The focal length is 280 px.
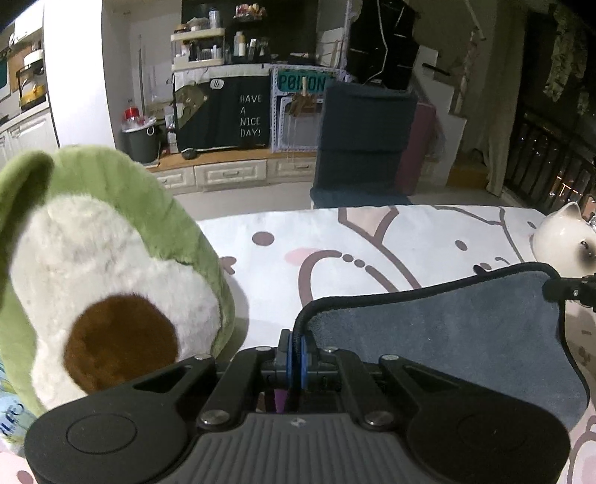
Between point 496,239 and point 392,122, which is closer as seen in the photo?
point 496,239

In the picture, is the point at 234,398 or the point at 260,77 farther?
the point at 260,77

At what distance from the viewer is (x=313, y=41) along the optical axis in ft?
4.932

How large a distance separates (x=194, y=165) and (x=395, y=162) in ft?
4.041

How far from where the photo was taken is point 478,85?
1.799 m

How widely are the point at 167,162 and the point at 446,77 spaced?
2.081 m

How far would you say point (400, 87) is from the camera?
4.777ft

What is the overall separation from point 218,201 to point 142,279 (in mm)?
1684

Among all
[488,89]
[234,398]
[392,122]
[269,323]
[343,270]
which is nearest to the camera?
[234,398]

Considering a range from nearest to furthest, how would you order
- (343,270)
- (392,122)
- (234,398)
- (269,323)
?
(234,398) → (269,323) → (343,270) → (392,122)

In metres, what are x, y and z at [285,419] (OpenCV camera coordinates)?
(-0.003, 0.035, 0.060)

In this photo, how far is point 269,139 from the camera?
1.689 meters

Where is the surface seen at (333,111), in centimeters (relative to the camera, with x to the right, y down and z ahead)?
(11.7, -51.9, 78.5)

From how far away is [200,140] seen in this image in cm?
159.3

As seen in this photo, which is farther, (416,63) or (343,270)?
(416,63)

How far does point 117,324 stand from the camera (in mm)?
121

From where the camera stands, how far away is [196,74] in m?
1.280

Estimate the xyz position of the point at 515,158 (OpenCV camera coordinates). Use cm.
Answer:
(221.8, -115.3, 198.8)

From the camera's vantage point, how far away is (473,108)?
1.973 meters

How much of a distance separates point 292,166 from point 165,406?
1.897 metres

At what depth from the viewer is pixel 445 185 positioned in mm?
2216

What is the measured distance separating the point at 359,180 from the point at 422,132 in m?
0.954

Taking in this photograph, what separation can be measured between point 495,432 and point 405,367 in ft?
0.147
